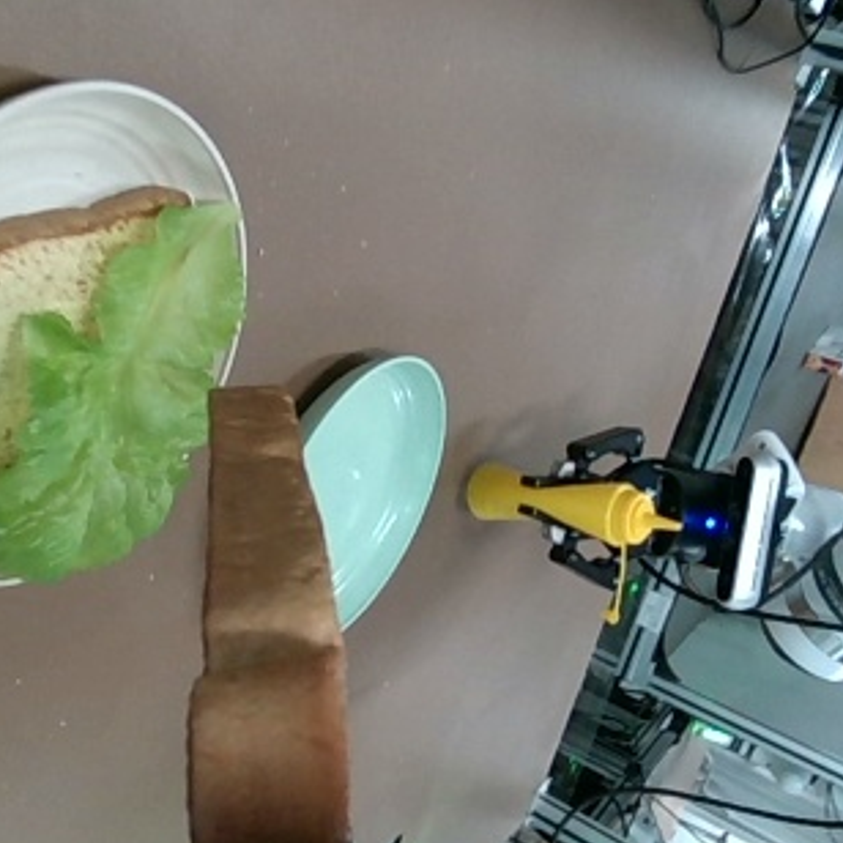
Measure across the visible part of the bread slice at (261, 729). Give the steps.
Actual span ≈ 1.7 cm
Edge pixels: (190, 729), (346, 729)
Span in the image = 346 - 190 = 156 px
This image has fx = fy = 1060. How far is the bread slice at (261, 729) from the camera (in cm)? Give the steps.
Distance from the camera = focal length * actual span / span in the image = 1060 * 1.7 / 156 = 11.6 cm
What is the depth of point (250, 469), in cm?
17.1
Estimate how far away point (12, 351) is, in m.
0.387
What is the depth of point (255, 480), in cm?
16.7
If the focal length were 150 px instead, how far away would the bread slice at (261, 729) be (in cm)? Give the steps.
Distance from the camera = focal length * actual span / span in the image = 150 * 1.7 / 156 = 1.6 cm
